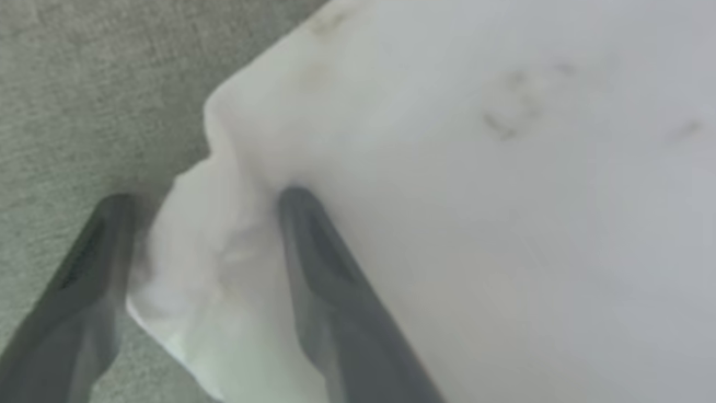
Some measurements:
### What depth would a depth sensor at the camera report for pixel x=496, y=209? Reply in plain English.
The camera sees pixel x=496, y=209 at a depth of 93 millimeters.

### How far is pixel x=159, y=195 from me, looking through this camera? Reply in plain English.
The distance from the camera to pixel x=159, y=195 is 88 millimeters.

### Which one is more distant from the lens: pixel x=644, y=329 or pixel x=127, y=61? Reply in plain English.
Out of pixel x=644, y=329 and pixel x=127, y=61, the one further from the camera is pixel x=644, y=329.

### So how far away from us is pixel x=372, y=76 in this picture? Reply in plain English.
Pixel x=372, y=76 has a depth from the camera of 82 millimeters.

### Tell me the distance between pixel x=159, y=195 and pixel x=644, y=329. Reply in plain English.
The 3D distance between pixel x=159, y=195 and pixel x=644, y=329 comes to 85 millimeters.

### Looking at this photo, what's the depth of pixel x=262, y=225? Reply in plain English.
In this image, the depth of pixel x=262, y=225 is roughly 95 millimeters.

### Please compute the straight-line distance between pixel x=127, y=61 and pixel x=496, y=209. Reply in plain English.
Between pixel x=127, y=61 and pixel x=496, y=209, the distance is 64 millimeters.

